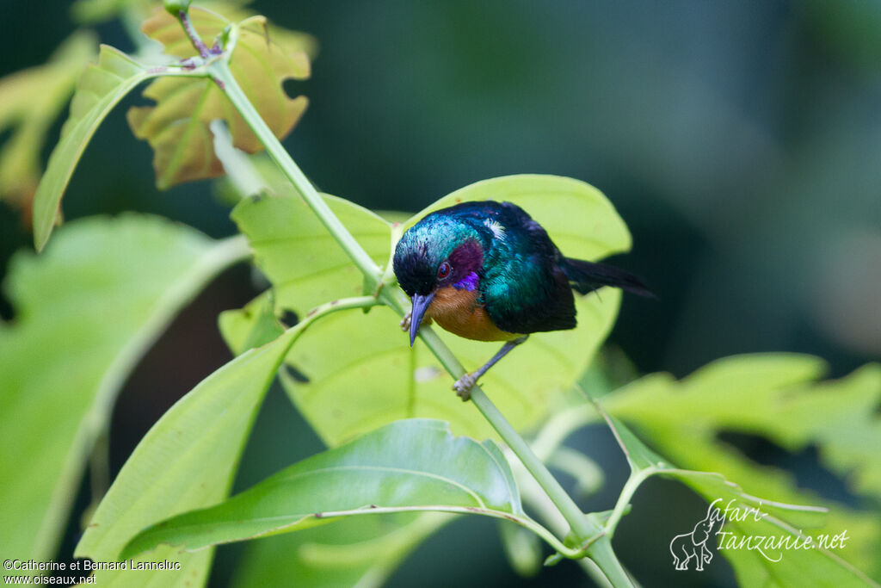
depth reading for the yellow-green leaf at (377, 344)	0.322 m.
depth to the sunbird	0.342 m.
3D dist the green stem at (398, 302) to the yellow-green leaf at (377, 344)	0.045 m.
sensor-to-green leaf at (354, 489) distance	0.273 m.
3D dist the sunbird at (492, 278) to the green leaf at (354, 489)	0.093 m.
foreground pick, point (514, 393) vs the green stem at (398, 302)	The green stem at (398, 302).
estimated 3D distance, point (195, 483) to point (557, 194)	0.120 m.
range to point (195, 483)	0.279 m.
